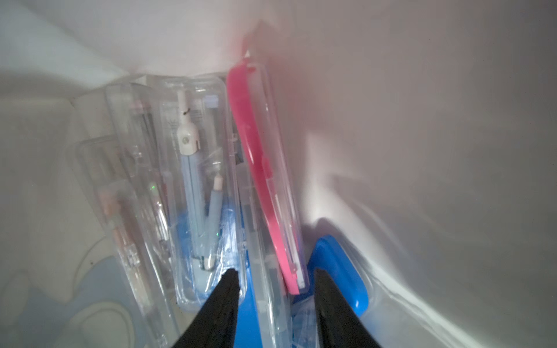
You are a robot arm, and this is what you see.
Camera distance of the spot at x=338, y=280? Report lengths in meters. 0.129 m
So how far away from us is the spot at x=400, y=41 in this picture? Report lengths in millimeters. 92 mm
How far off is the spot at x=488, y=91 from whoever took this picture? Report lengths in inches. 3.1 in
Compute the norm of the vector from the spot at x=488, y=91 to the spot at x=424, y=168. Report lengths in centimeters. 3.9 cm
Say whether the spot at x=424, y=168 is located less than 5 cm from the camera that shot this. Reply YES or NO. NO
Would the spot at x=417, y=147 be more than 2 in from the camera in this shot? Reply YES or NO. YES
